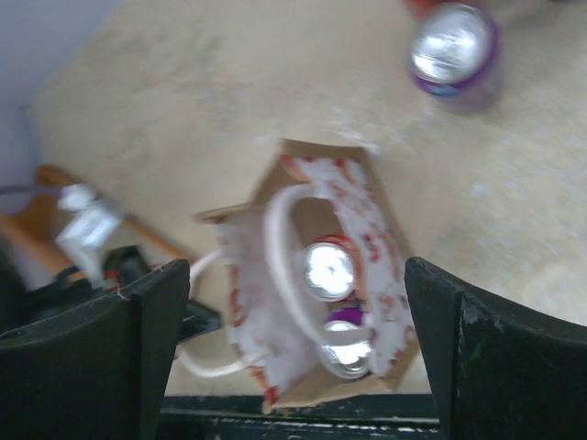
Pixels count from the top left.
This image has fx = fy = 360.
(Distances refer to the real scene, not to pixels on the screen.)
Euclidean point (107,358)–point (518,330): 93 millimeters
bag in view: True
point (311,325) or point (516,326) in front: Point (516,326)
